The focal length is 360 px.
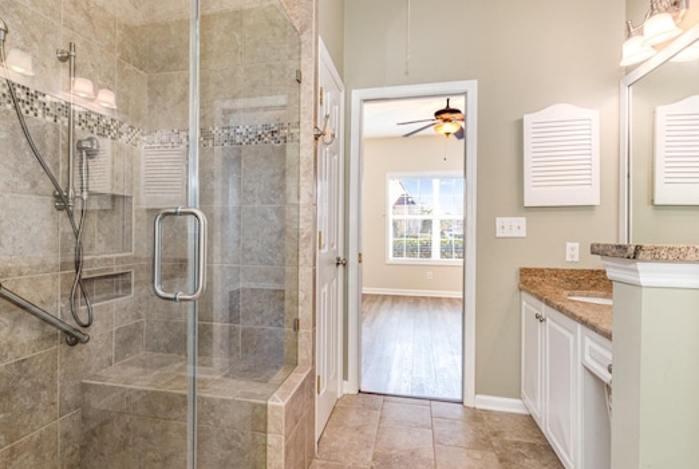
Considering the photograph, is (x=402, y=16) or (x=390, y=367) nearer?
(x=402, y=16)

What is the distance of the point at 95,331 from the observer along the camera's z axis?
1.50 metres

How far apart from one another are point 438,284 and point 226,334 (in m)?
5.17

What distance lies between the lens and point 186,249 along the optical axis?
152 cm

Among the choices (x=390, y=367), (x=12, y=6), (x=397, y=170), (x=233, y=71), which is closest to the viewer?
(x=12, y=6)

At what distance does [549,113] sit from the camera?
2461 mm

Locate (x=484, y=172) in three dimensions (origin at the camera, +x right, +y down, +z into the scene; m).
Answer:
(0.91, -0.43, 2.58)

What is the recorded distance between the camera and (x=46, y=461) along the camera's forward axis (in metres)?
1.31

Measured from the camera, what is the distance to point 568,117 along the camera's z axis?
8.02ft

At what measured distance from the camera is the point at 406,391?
9.13 feet

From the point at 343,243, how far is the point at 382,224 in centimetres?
396

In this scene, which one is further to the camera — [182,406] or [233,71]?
[233,71]

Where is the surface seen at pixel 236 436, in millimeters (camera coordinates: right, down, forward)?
(-472, 828, 1490)

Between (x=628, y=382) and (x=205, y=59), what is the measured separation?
1895mm

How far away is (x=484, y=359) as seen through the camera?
2610 mm

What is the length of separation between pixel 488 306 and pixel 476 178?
0.88 meters

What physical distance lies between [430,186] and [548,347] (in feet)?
15.4

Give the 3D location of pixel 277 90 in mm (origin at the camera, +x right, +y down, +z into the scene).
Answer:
(-376, -745, 1835)

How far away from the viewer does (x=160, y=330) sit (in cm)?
159

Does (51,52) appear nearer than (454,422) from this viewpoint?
Yes

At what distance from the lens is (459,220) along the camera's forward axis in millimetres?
6516

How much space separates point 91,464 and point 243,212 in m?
1.21

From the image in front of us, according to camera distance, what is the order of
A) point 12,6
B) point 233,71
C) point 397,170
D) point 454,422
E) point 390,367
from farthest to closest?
point 397,170 > point 390,367 > point 454,422 > point 233,71 > point 12,6
